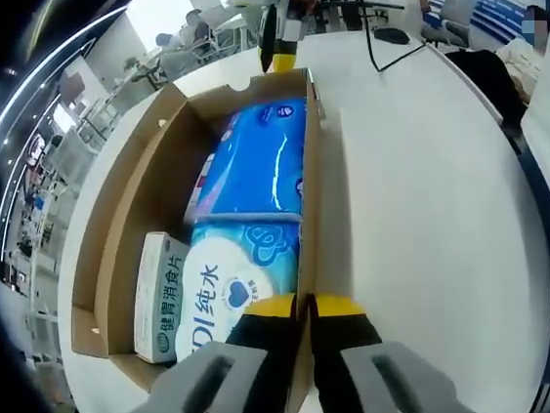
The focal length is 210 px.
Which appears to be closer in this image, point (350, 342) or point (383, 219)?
point (350, 342)

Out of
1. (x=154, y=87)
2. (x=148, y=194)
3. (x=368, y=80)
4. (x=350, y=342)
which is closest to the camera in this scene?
(x=350, y=342)

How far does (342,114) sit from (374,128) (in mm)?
49

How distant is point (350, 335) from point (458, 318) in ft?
0.45

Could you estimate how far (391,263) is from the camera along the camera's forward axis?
149mm

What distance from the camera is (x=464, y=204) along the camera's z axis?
0.462ft

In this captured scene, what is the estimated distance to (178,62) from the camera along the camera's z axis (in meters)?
2.27

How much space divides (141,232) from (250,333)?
0.15 meters

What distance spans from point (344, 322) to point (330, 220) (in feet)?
0.40

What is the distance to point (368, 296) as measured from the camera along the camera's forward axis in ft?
0.47

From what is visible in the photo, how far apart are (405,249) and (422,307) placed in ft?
0.18

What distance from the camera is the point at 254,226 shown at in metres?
0.15

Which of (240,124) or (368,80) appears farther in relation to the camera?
(368,80)

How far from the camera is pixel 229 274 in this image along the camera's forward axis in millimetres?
125

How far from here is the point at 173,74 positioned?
7.870ft

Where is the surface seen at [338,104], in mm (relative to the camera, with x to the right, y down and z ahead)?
(85, -143, 255)

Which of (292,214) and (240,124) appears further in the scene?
(240,124)

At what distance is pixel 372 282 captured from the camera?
0.15m

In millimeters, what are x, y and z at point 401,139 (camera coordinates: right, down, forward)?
(144, -79, 198)

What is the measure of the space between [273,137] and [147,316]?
18.8 centimetres

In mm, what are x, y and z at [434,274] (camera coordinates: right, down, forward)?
(132, 59, 129)

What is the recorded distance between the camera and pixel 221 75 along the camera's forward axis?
45.1cm

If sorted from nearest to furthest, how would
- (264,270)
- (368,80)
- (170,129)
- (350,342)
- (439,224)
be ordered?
(350,342)
(264,270)
(439,224)
(170,129)
(368,80)
